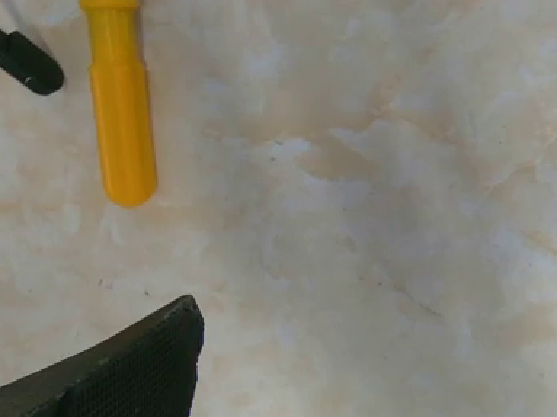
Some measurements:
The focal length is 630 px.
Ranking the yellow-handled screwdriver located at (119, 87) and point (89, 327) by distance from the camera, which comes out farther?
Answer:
point (89, 327)
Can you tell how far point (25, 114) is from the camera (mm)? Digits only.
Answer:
259
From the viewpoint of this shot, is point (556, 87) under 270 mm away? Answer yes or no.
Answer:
yes
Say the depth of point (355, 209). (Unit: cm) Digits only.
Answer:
22.6
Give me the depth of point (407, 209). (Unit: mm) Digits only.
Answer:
219
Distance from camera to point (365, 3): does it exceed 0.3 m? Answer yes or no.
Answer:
no
